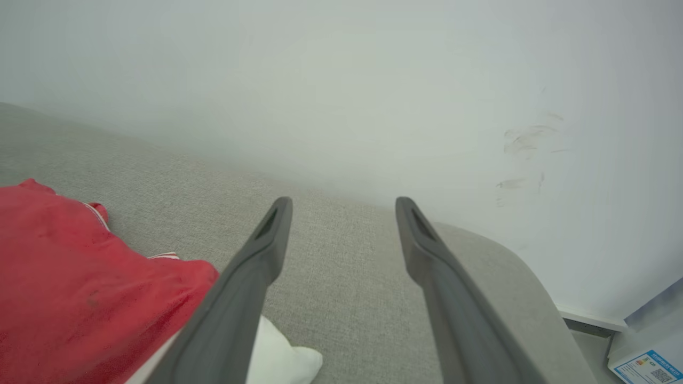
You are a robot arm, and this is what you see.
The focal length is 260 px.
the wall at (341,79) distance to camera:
46.4 cm
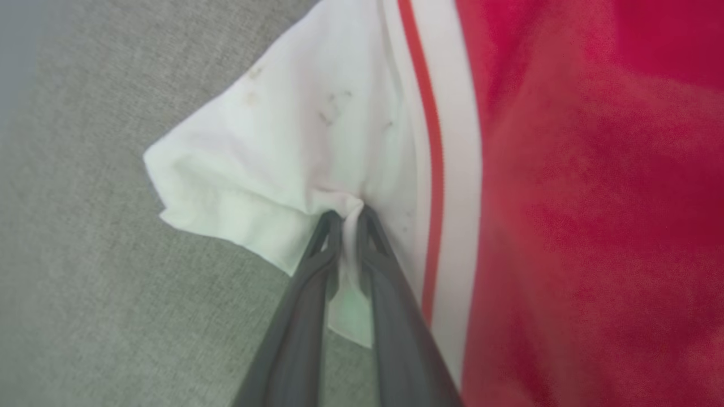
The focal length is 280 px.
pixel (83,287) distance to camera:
8.9 cm
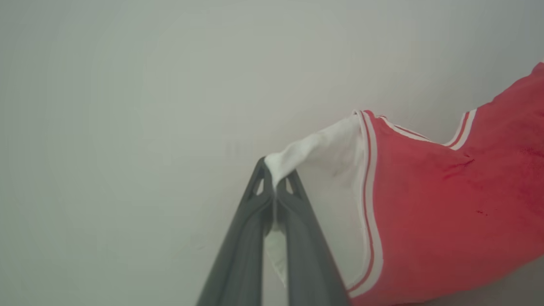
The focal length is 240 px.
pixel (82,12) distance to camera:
21.9 cm
